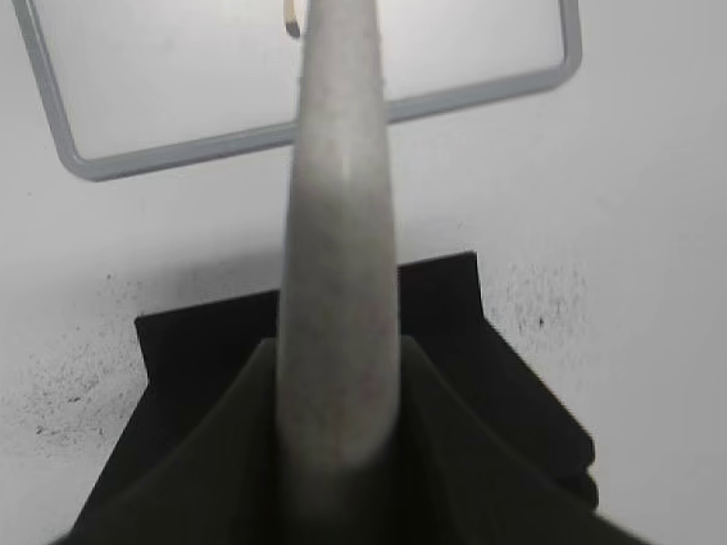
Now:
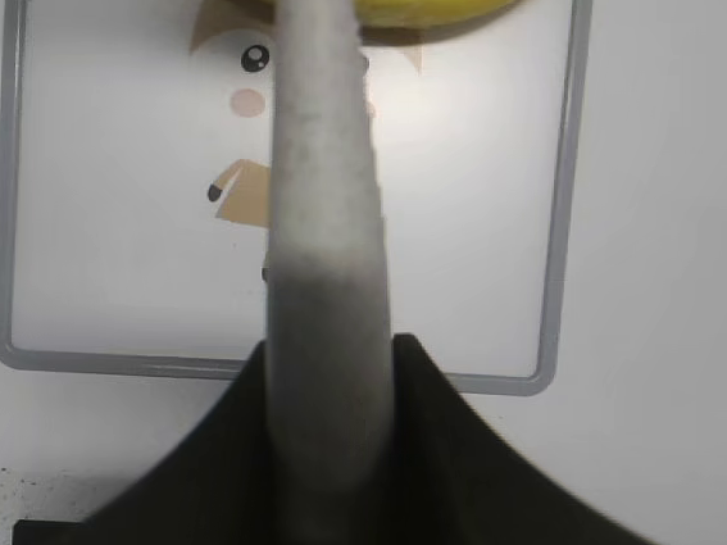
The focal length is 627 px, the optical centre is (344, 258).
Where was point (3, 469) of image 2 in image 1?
[109, 277]
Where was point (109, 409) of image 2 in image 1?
[186, 199]
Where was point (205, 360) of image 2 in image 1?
[259, 130]
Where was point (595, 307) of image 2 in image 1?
out of view
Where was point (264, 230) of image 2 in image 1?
out of view
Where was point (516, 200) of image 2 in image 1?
out of view
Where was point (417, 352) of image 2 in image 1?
on the gripper
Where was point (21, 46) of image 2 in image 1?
out of view
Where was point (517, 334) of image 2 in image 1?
[541, 26]
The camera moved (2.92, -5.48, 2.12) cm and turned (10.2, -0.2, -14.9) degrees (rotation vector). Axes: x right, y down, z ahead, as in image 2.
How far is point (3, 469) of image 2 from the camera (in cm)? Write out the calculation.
Match in image 1: (109, 277)
Lens distortion: small
Corrected for the turn = (109, 277) rotated by (-10.2, 0.2, 14.9) degrees = (97, 327)
Disparity in y = 327 - 469 = -142 px
Pixels from centre = 327 - 258 = 69 px
Depth = (focal length * move down - pixels from centre * move ahead) / disparity = (627 * (-5.48) - 69 * 2.12) / (-142) = (-3435.96 - 146.28) / (-142) = -3582.24 / (-142) = 25.2 cm
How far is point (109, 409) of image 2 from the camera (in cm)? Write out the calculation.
Match in image 1: (186, 199)
Lens distortion: small
Corrected for the turn = (186, 199) rotated by (-10.2, 0.2, 14.9) degrees = (195, 272)
Disparity in y = 272 - 409 = -137 px
Pixels from centre = 272 - 258 = 14 px
Depth = (focal length * move down - pixels from centre * move ahead) / disparity = (627 * (-5.48) - 14 * 2.12) / (-137) = (-3435.96 - 29.68) / (-137) = -3465.64 / (-137) = 25.3 cm
